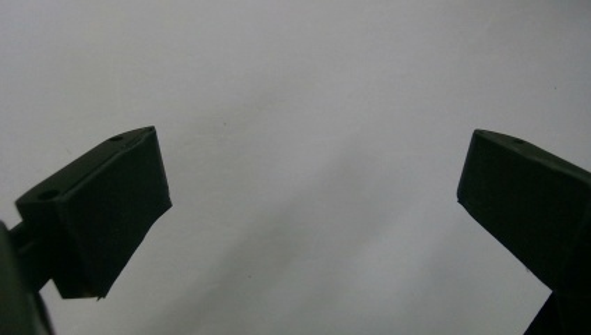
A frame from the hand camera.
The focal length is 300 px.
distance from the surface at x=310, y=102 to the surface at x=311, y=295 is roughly 111mm
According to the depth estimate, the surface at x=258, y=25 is 217mm from the camera.
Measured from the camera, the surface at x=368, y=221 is 156mm away.
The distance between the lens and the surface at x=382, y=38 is 216mm.
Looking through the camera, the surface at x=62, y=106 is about 180mm away.
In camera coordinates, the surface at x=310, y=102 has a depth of 188mm.
